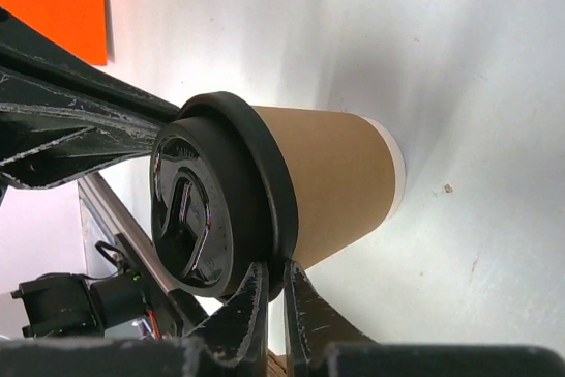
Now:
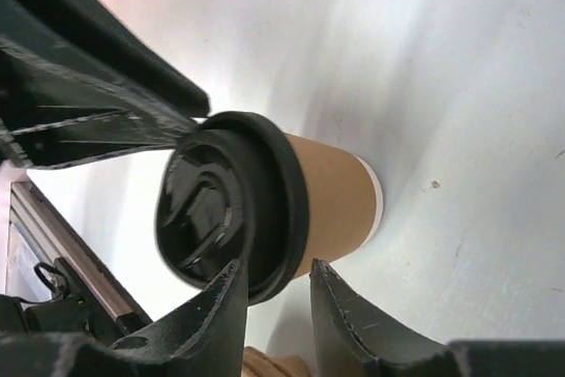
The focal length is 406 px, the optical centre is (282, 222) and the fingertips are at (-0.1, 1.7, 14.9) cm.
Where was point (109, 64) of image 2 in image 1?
[61, 86]
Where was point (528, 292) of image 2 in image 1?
[553, 321]
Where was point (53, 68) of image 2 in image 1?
[1, 107]
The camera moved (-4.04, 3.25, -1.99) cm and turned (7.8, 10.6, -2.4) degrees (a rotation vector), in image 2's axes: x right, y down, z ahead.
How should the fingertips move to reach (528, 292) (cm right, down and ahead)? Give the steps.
In image 1: (553, 321)
Lens distortion: small
Without the rotation = (553, 321) rotated by (-7.8, -10.6, 2.4) degrees = (459, 378)
Parallax in y = 378 - 292 = 86 px
Pixels from centre = 378 - 222 = 156 px
Depth = (focal length * move down - pixels from centre * move ahead) / parallax = (406 * 3.25 - 156 * (-1.99)) / 86 = (1319.5 - (-310.44)) / 86 = 1629.94 / 86 = 19.0 cm
Right of the camera ≈ 11.7 cm
Down from the camera ≈ 3.3 cm
Offset = (right, down, depth) - fingertips = (11.7, 3.3, 19.0) - (-0.1, 1.7, 14.9) = (11.8, 1.6, 4.1) cm
Between the fingers? no
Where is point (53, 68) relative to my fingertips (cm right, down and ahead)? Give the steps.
In image 1: (1, 107)
Lens distortion: small
Without the rotation = (1, 107) rotated by (-7.8, -10.6, 2.4) degrees = (-110, 137)
Parallax in x = -110 - 53 = -163 px
Pixels from centre = -110 - 282 = -392 px
Depth = (focal length * move right - pixels from centre * move ahead) / parallax = (406 * (-4.04) - (-392) * (-1.99)) / (-163) = (-1640.24 - 780.08) / (-163) = -2420.32 / (-163) = 14.8 cm
Right of the camera ≈ -8.5 cm
Down from the camera ≈ -5.7 cm
Offset = (right, down, depth) - fingertips = (-8.5, -5.7, 14.8) - (-0.1, 1.7, 14.9) = (-8.4, -7.4, -0.1) cm
Between the fingers? no
